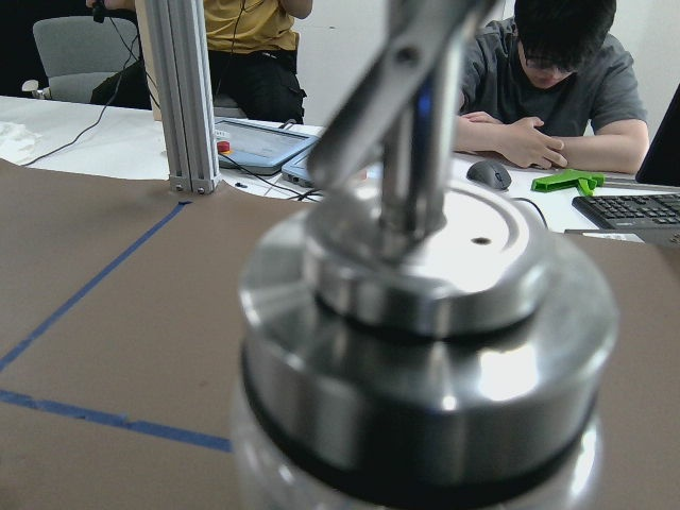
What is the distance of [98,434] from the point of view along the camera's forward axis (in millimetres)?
347

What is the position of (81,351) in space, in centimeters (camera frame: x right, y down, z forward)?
(-22.2, 8.3, 41.8)

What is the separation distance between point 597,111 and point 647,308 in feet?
2.75

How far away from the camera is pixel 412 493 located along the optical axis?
141 mm

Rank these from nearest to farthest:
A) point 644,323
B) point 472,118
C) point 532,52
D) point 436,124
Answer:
point 436,124, point 644,323, point 532,52, point 472,118

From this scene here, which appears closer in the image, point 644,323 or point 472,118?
point 644,323

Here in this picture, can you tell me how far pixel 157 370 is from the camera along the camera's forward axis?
40.3 cm

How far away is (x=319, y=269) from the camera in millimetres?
147

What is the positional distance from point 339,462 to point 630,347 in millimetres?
402

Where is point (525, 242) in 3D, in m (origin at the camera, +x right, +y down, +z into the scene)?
(0.056, -0.003, 0.149)

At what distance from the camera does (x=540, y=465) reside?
0.491 ft

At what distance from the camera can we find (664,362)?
43.1 cm

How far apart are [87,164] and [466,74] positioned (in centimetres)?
92.1

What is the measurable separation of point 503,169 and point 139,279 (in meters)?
0.78

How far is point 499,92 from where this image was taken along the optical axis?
4.183 ft

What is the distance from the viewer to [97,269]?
52.7 centimetres

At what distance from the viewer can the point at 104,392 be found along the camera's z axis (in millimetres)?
380

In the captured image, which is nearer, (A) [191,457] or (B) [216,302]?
(A) [191,457]

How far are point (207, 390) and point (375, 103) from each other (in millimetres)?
321

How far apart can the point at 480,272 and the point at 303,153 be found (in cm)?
96.2

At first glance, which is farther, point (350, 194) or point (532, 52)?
point (532, 52)

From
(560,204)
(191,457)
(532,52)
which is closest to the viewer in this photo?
(191,457)

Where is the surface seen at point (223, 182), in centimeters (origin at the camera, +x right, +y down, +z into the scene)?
(-16.6, -10.0, 69.3)
